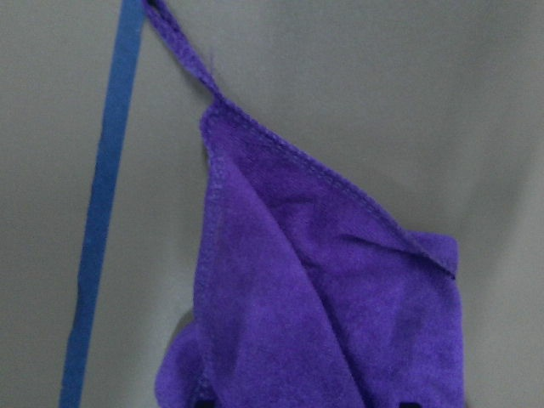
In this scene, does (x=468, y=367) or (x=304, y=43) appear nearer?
(x=304, y=43)

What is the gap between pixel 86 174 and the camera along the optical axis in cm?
16.6

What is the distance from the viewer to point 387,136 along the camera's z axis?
0.165m

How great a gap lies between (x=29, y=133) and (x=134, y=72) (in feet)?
0.167

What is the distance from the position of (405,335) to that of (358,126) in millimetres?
92

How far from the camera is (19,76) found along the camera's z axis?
0.517 ft

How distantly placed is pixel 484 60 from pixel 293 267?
0.374 ft

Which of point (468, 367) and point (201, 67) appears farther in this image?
point (468, 367)

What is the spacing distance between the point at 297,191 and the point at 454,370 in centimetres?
10.6

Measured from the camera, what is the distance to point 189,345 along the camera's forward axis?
0.170 metres

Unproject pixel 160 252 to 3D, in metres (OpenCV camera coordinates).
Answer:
(-0.050, 0.022, 0.173)

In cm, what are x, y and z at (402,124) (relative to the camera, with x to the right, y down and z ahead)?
(5.4, -3.3, 16.4)

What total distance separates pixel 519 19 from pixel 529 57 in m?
0.015

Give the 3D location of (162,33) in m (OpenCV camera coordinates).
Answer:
(-0.043, -0.066, 0.153)

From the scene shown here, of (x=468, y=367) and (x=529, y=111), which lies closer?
(x=529, y=111)

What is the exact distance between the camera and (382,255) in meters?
0.167

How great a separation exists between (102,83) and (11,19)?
42 mm

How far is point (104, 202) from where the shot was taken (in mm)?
168

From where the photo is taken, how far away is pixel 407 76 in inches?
6.31

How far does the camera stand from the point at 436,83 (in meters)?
0.161

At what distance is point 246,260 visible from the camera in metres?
0.157
